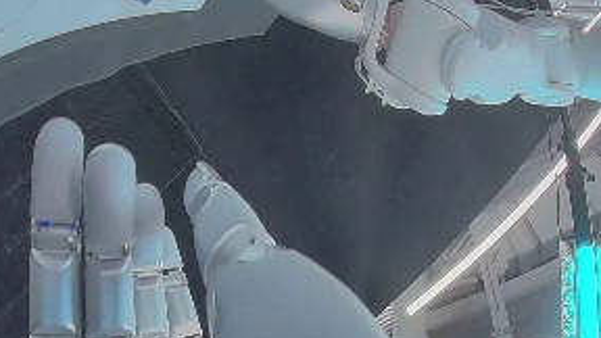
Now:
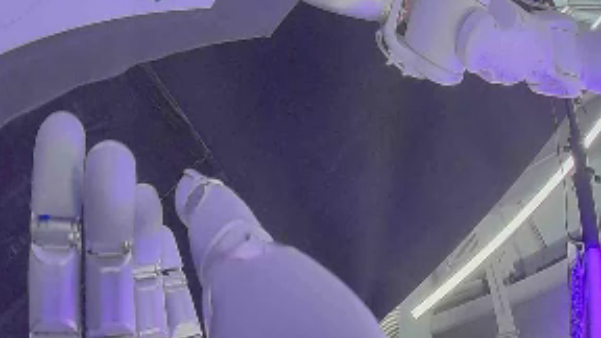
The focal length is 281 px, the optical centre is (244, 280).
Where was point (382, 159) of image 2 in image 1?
[376, 157]
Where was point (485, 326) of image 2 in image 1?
[479, 323]
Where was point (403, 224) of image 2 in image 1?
[397, 221]
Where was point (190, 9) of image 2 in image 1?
[180, 10]
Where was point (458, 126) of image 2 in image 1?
[451, 123]
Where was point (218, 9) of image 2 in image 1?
[208, 10]
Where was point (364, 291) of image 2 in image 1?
[358, 287]
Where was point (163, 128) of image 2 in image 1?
[157, 126]
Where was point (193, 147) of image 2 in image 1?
[186, 144]
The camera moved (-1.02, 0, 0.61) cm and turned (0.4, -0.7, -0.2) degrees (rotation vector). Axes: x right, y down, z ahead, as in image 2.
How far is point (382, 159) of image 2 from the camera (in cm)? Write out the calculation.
In image 1: (376, 157)
Lens distortion: too large to triangulate
Estimated depth: about 95.3 cm
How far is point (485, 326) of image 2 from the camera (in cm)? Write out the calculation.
In image 1: (479, 323)
Lens distortion: too large to triangulate
Estimated depth: about 212.1 cm
